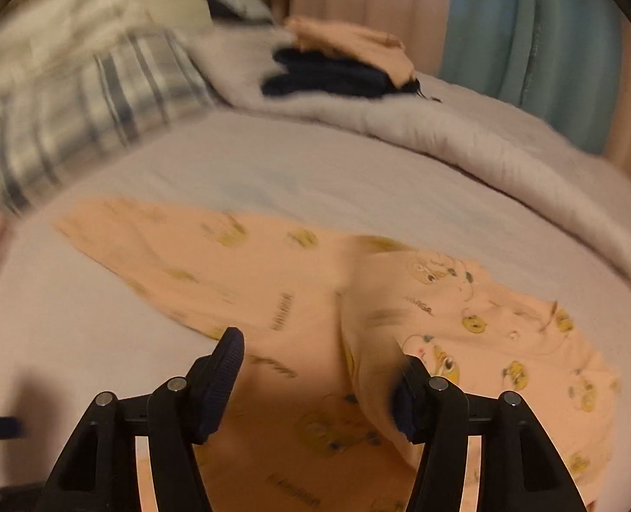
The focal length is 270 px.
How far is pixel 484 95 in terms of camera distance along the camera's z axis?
73.5 cm

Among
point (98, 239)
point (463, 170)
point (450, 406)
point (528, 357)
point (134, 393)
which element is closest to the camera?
point (450, 406)

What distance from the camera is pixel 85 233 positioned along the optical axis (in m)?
0.24

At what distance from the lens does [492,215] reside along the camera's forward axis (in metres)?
0.31

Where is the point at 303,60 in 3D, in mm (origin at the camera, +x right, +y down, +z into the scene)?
(-22, -379, 413)

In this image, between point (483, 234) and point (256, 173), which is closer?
point (483, 234)

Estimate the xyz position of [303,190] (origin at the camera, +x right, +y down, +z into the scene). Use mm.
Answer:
(-14, -77, 308)

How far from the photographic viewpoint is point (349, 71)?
39.8cm

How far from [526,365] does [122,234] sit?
411mm

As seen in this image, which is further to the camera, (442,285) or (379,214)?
(379,214)

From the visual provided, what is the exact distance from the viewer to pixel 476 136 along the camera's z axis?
34.6 cm

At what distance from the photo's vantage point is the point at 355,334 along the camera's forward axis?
0.16m

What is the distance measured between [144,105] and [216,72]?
8.06 inches

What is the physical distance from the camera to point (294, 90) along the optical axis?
0.46 meters

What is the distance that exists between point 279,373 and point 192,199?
0.753 ft

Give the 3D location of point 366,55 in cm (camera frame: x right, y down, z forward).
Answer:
(9.4, -36.2, 37.3)

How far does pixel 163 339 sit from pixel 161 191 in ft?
0.72

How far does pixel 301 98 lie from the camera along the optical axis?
46.4 cm

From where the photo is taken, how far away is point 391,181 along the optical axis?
0.34m

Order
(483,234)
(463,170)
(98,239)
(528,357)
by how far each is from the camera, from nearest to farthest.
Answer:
(528,357) < (98,239) < (483,234) < (463,170)

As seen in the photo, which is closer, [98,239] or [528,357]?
[528,357]

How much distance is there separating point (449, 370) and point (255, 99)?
0.59m

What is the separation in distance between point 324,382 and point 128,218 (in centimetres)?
27.9
